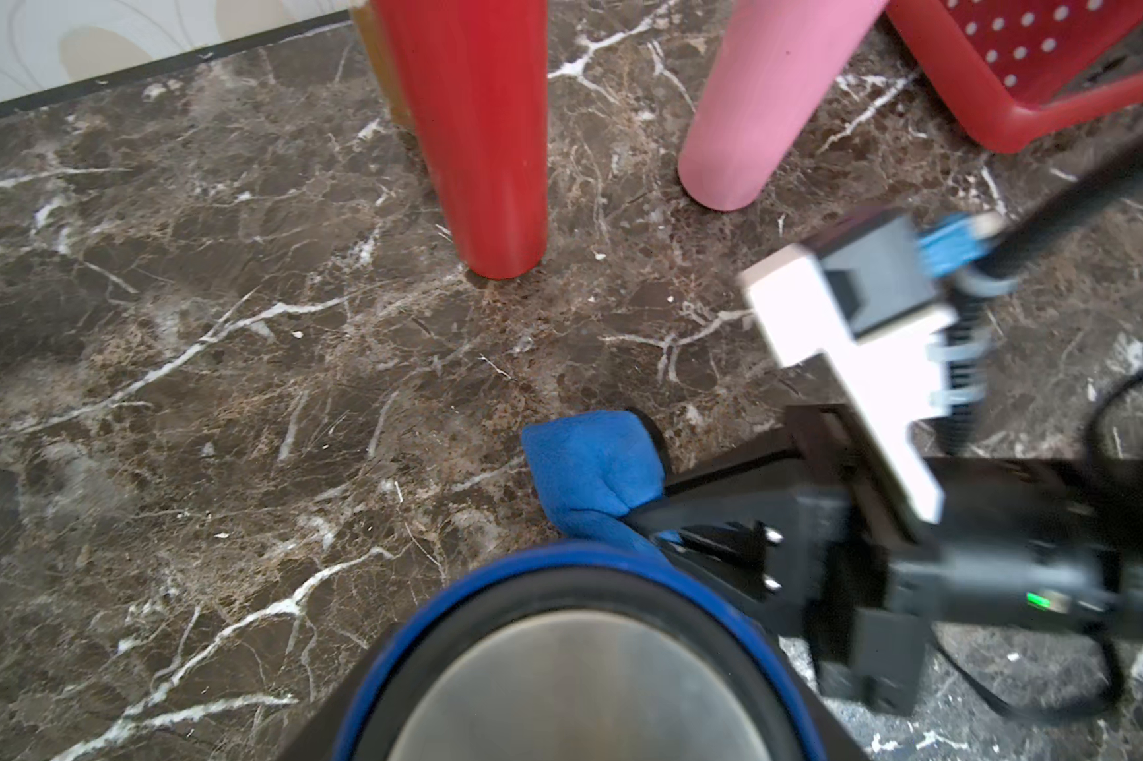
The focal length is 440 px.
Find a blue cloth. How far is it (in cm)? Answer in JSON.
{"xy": [594, 463], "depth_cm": 18.7}
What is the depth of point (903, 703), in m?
0.141
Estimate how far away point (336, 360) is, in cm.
28.8
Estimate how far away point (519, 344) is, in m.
0.296
